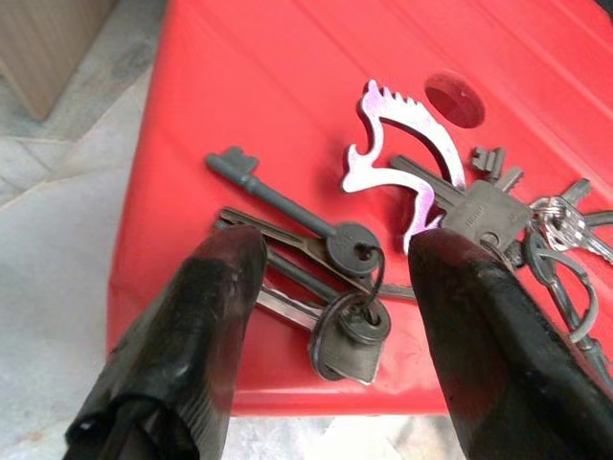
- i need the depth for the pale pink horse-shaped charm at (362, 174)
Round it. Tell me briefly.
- Somewhere near 0.13 m.
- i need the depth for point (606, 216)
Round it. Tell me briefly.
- Somewhere near 0.17 m.
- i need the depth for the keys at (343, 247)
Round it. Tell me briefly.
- Somewhere near 0.12 m.
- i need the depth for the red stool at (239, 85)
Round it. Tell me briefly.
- Somewhere near 0.14 m.
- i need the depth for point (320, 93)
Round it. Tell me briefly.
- Somewhere near 0.16 m.
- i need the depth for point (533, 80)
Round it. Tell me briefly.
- Somewhere near 0.21 m.
